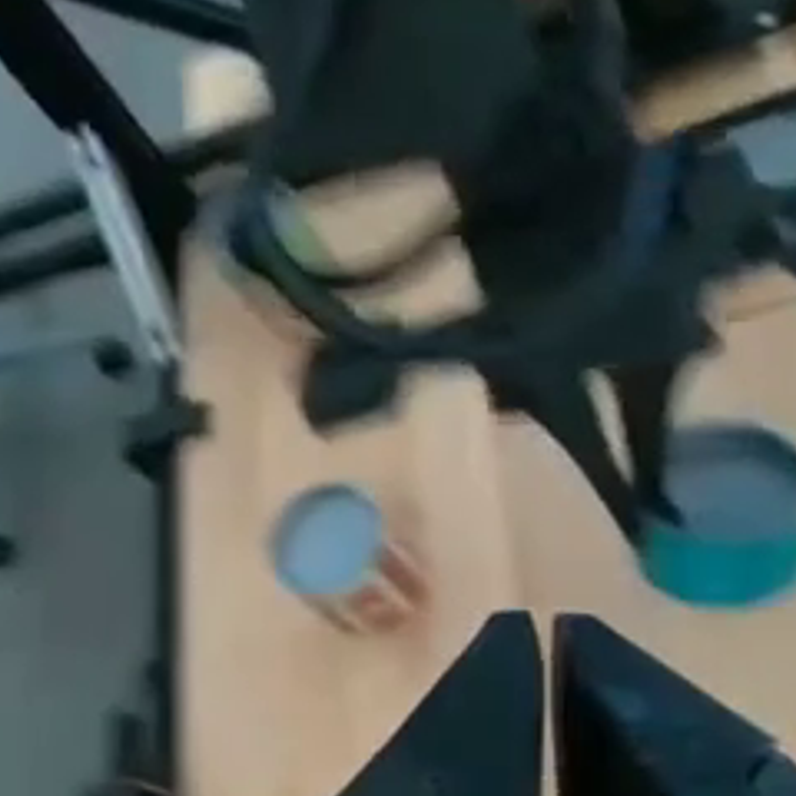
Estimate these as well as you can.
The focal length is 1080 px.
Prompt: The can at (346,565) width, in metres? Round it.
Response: 0.06 m

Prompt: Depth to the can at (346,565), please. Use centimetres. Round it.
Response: 53 cm

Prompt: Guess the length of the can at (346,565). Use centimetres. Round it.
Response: 8 cm

